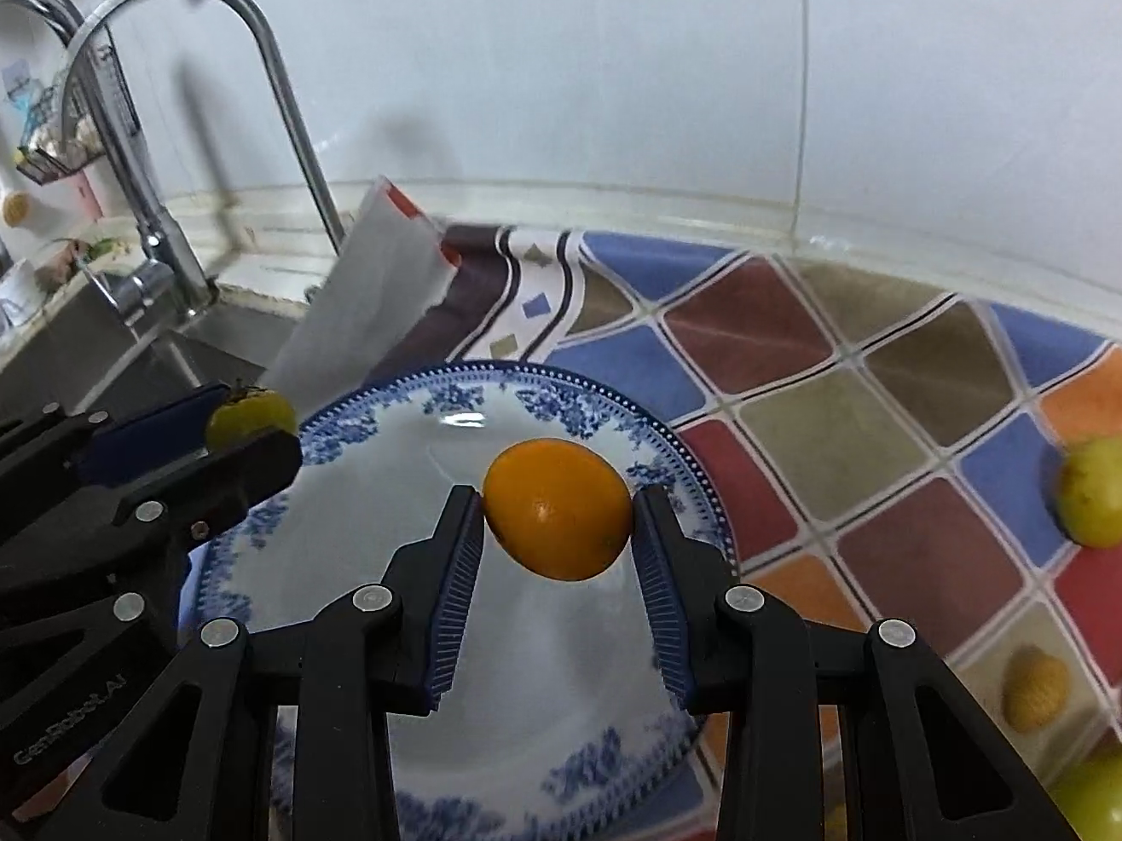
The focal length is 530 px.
nearer item, the orange fruit at (560, 511) vs the yellow-green fruit at (248, 411) - The orange fruit.
the yellow-green fruit at (248, 411) to the orange fruit at (560, 511) dist - 94 mm.
width of the orange fruit at (560, 511) - 37 mm.
